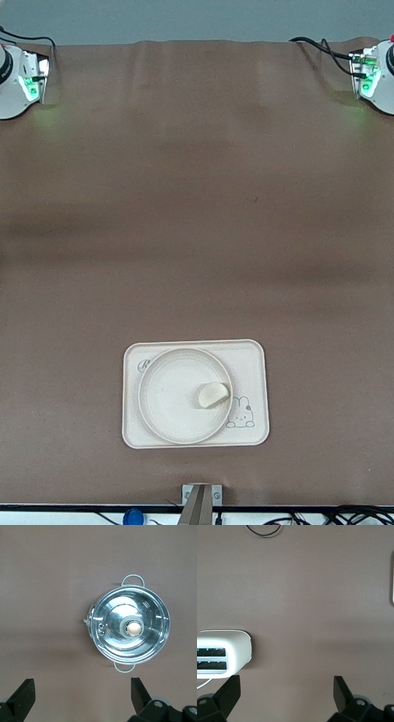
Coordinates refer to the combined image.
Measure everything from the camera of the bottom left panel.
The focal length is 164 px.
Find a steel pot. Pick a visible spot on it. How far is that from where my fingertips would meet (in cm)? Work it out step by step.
Where the fingertips would meet: at (83, 680), depth: about 16.4 cm
Steel pot: at (130, 627), depth: about 44.5 cm
Ahead = object depth - fingertip depth = 44.5 - 16.4 = 28.1 cm
Right of the fingertips: about 11.1 cm
Down from the fingertips: about -4.4 cm
Straight-line distance = sqrt(ahead^2 + right^2 + down^2) = sqrt(28.1^2 + 11.1^2 + (-4.4)^2) = 30.5 cm
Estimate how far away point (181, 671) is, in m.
0.64
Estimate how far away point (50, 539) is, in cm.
59.6
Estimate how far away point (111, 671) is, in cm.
64.5
